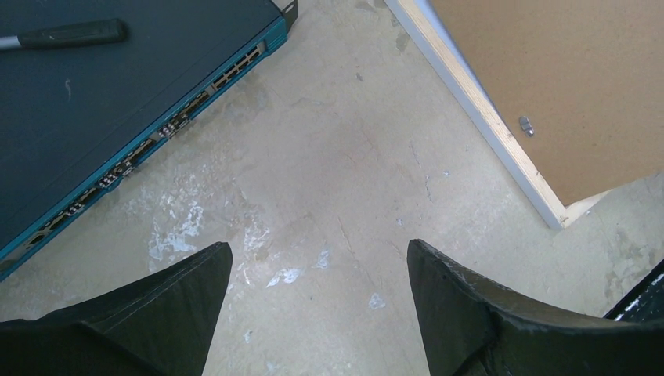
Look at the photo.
Along the tool axis, the brown backing board seen at column 565, row 58 sits beyond the tool tip by nine inches.
To grasp the brown backing board seen at column 565, row 58, the jaws have to slide right.
